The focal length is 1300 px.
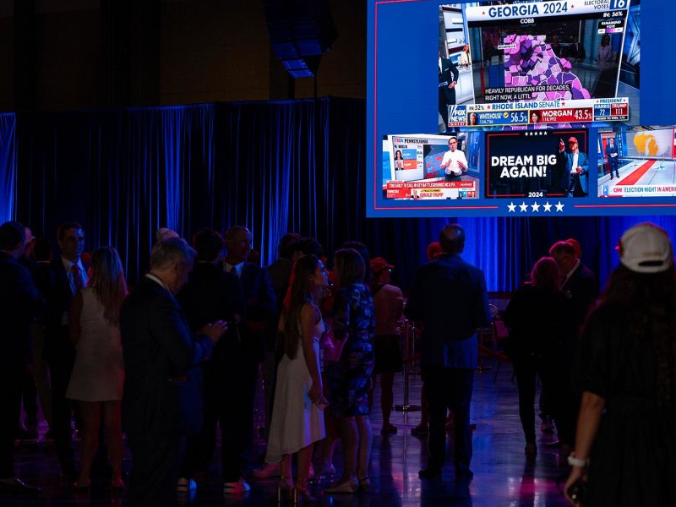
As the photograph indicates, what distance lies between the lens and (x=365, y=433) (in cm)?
799

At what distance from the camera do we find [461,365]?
8.57m

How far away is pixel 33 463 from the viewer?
9.14 meters

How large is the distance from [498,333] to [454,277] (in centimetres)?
795

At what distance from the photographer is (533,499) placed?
307 inches

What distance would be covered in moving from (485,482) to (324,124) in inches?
415

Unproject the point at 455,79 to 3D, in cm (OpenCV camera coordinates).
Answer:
(141, -209, 1554)

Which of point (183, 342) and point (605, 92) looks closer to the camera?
point (183, 342)

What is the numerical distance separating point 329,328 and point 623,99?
23.9 ft

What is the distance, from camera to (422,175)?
15.8 metres

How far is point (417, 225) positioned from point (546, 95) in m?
3.78

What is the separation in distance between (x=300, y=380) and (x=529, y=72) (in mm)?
8538

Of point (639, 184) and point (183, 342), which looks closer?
point (183, 342)

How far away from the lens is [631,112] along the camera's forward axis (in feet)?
48.1

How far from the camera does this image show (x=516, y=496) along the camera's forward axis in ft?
26.0

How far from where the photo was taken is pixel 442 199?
618 inches

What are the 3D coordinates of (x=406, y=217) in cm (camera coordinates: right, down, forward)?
(91, -47, 1705)

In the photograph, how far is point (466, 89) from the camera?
50.9 feet

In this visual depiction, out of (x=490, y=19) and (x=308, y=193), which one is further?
(x=308, y=193)

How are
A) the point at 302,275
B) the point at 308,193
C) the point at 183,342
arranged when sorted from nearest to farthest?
the point at 183,342 → the point at 302,275 → the point at 308,193

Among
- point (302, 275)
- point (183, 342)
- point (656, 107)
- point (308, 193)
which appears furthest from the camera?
point (308, 193)

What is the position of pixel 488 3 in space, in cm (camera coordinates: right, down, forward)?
(178, -295, 1529)

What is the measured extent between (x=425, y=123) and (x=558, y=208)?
1.96 m
